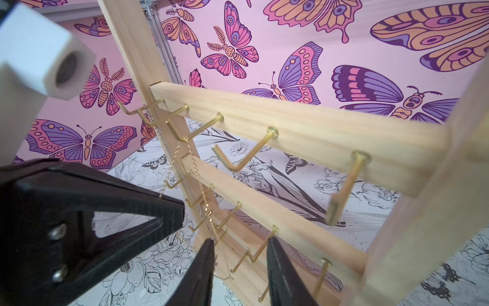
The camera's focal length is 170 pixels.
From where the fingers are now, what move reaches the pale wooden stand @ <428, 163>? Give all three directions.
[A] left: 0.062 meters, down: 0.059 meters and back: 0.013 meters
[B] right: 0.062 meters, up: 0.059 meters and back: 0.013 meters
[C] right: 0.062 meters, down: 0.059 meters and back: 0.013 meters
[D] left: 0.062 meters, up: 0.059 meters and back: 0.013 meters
B
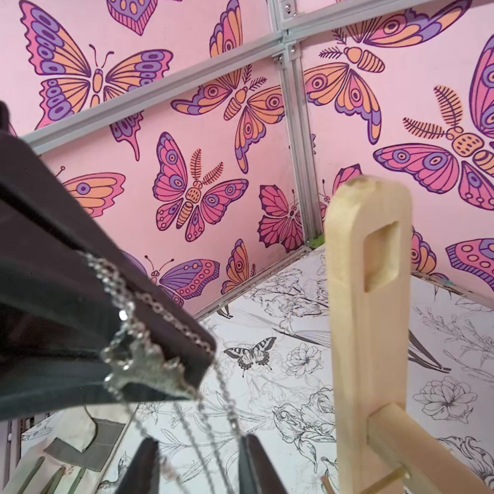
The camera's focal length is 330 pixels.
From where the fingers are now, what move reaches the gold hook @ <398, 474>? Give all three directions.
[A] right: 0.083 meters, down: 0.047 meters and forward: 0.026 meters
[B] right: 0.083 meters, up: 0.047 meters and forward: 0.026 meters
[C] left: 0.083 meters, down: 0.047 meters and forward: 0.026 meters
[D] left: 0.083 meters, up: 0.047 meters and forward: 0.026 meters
A
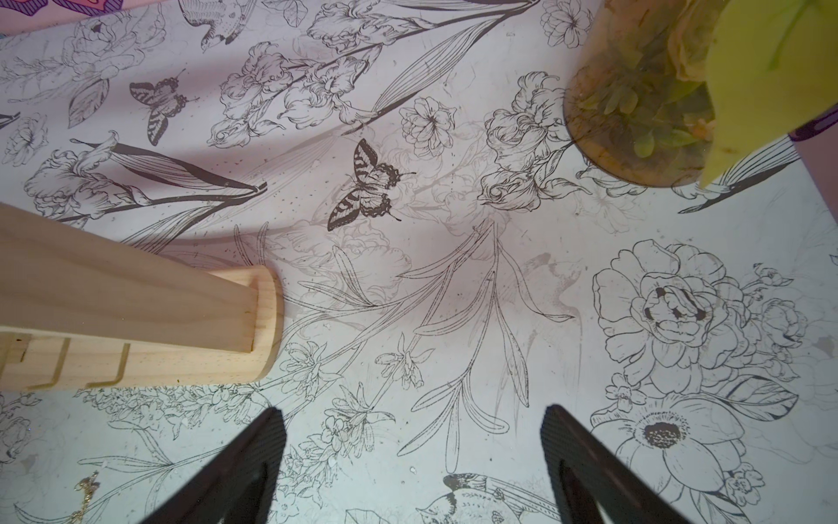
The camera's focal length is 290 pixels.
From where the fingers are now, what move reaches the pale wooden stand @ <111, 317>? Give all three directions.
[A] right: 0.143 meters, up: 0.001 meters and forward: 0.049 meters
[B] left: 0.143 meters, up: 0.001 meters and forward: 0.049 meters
B
